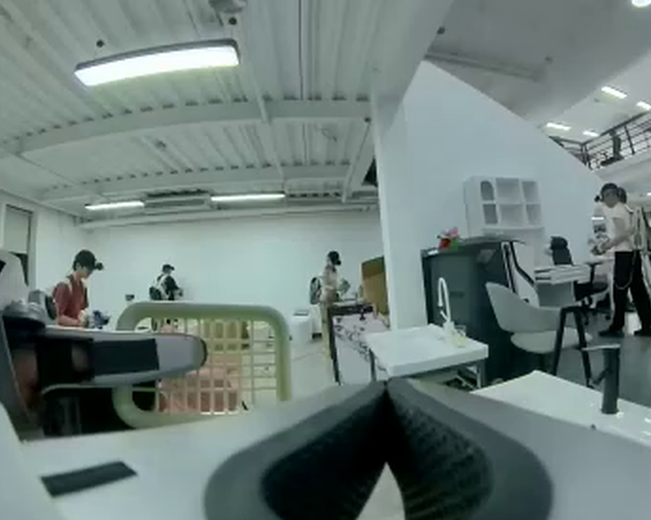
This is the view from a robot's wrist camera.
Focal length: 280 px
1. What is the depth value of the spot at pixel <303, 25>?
roughly 1.65 metres
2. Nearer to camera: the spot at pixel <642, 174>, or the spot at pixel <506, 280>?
the spot at pixel <506, 280>
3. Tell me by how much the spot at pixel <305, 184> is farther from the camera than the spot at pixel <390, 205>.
roughly 2.41 metres
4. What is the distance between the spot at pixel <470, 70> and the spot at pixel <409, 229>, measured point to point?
roughly 5.75 metres
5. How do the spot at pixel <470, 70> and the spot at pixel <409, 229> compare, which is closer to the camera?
the spot at pixel <409, 229>
